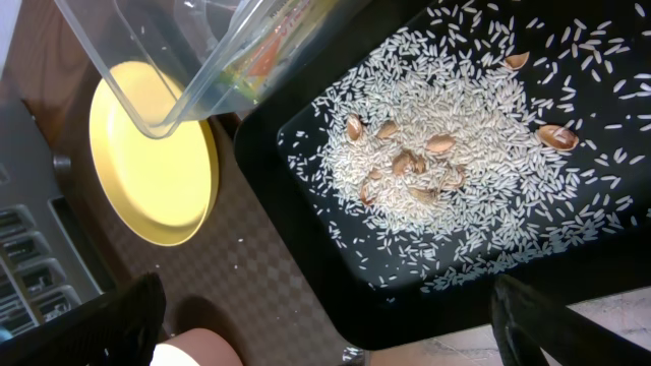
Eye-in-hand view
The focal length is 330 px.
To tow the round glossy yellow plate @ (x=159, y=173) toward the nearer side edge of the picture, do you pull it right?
No.
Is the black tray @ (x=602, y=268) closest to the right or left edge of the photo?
Right.
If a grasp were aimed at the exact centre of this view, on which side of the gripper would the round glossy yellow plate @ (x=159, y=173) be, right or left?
Left.
